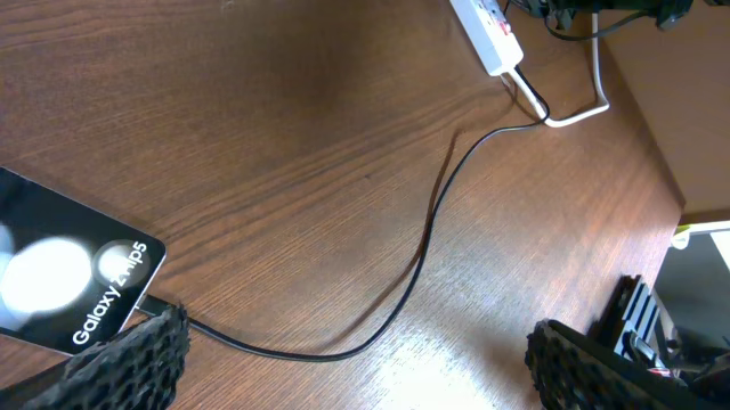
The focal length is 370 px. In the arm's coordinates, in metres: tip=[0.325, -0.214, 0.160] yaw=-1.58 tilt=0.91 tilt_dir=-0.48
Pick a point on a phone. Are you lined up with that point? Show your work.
Phone: at (80, 261)
Where the gripper would land if it went straight down: (228, 330)
Gap right in the image ≈ -0.084 m
Gap up in the image ≈ 0.034 m
Image right, in the arm's axes = (cos(yaw), sin(yaw)) = (cos(-1.58), sin(-1.58)) = (-0.009, -1.000)
Image up, in the arm's axes = (-sin(yaw), cos(yaw)) = (1.000, -0.009)
Move = gap right * image right + gap up * image up = -0.084 * (-0.009, -1.000) + 0.034 * (1.000, -0.009) = (0.035, 0.084) m
Target = tip + move = (0.325, -0.214) + (0.035, 0.084) = (0.360, -0.130) m
Length of the move = sqrt(0.035^2 + 0.084^2) = 0.091 m
Lined up (within 0.02 m)? 0.091 >= 0.02, so no
